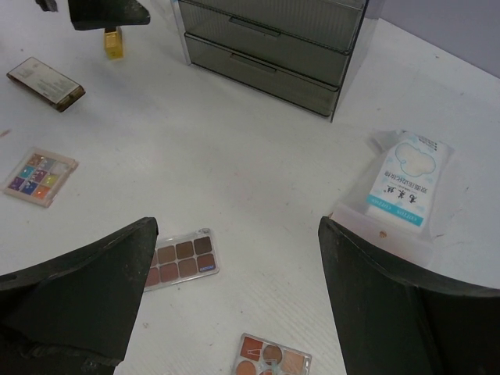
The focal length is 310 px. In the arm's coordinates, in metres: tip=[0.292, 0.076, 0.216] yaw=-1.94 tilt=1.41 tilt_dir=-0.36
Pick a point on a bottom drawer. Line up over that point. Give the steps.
Bottom drawer: at (302, 91)
Spot straight below the gripper: (246, 302)
Offset right in the picture ≈ 0.074 m
Offset up in the picture ≈ 0.269 m
Picture right, in the arm's axes = (cos(yaw), sin(yaw)) = (cos(-1.94), sin(-1.94)) = (-0.361, -0.933)
Picture up, in the arm's axes = (-sin(yaw), cos(yaw)) = (0.933, -0.361)
Move = offset right × picture right + offset up × picture up = 0.074 × (-0.361, -0.933) + 0.269 × (0.933, -0.361) = (0.224, -0.166) m
New position = tip + move = (0.292, 0.076) + (0.224, -0.166) = (0.516, -0.090) m
Length of the move = √(0.224² + (-0.166)²) = 0.279 m
Already lined up (within 0.02 m)? 0.279 ≥ 0.02, so no
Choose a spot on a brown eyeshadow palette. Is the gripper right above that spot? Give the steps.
Brown eyeshadow palette: at (183, 258)
Spot straight below the gripper: (246, 302)
Offset right in the picture ≈ -0.072 m
Offset up in the picture ≈ 0.046 m
Picture right, in the arm's axes = (cos(yaw), sin(yaw)) = (cos(-1.94), sin(-1.94)) = (-0.361, -0.933)
Picture up, in the arm's axes = (-sin(yaw), cos(yaw)) = (0.933, -0.361)
Move = offset right × picture right + offset up × picture up = -0.072 × (-0.361, -0.933) + 0.046 × (0.933, -0.361) = (0.069, 0.051) m
New position = tip + move = (0.292, 0.076) + (0.069, 0.051) = (0.361, 0.127) m
Length of the move = √(0.069² + 0.051²) = 0.086 m
Lined up (within 0.02 m)? 0.086 ≥ 0.02, so no
